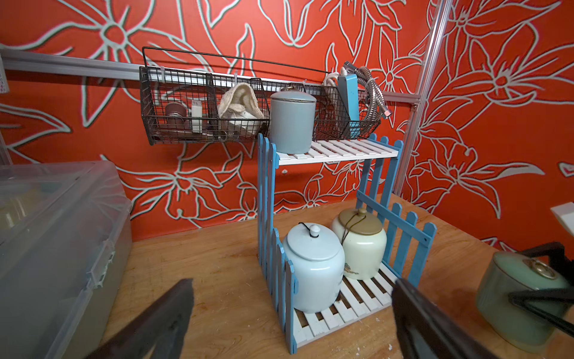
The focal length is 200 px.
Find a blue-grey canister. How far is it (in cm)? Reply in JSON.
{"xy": [291, 103], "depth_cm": 31.1}
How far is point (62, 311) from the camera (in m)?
0.244
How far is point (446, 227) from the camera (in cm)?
69.5
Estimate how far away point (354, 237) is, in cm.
42.5
